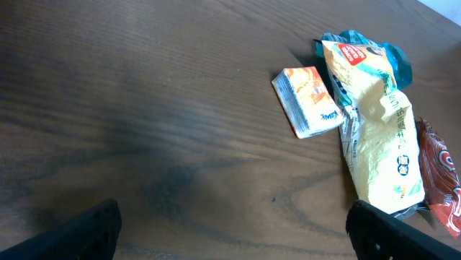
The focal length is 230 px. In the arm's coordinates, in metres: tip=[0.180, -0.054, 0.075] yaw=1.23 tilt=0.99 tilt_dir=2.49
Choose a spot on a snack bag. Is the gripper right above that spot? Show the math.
Snack bag: pixel (377, 129)
Going straight down, the gripper lands at: (178, 227)
Error right in the image ≈ 0.188 m
Error up in the image ≈ 0.099 m
Image right, in the arm's axes = (cos(yaw), sin(yaw)) = (cos(1.23), sin(1.23)) = (0.334, 0.942)
Image up, in the arm's axes = (-sin(yaw), cos(yaw)) = (-0.942, 0.334)
Move = error right × image right + error up × image up = 0.188 × (0.334, 0.942) + 0.099 × (-0.942, 0.334) = (-0.030, 0.210) m
Goal = tip + move = (0.180, -0.054) + (-0.030, 0.210) = (0.150, 0.156) m
Distance to move = √((-0.030)² + 0.210²) = 0.212 m
Lined up (within 0.02 m)? 0.212 ≥ 0.02, so no
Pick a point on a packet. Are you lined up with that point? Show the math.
Packet: pixel (314, 114)
Going straight down, the gripper lands at: (178, 227)
Error right in the image ≈ 0.119 m
Error up in the image ≈ 0.108 m
Image right, in the arm's axes = (cos(yaw), sin(yaw)) = (cos(1.23), sin(1.23)) = (0.334, 0.942)
Image up, in the arm's axes = (-sin(yaw), cos(yaw)) = (-0.942, 0.334)
Move = error right × image right + error up × image up = 0.119 × (0.334, 0.942) + 0.108 × (-0.942, 0.334) = (-0.062, 0.148) m
Goal = tip + move = (0.180, -0.054) + (-0.062, 0.148) = (0.118, 0.094) m
Distance to move = √((-0.062)² + 0.148²) = 0.160 m
Lined up (within 0.02 m)? 0.160 ≥ 0.02, so no
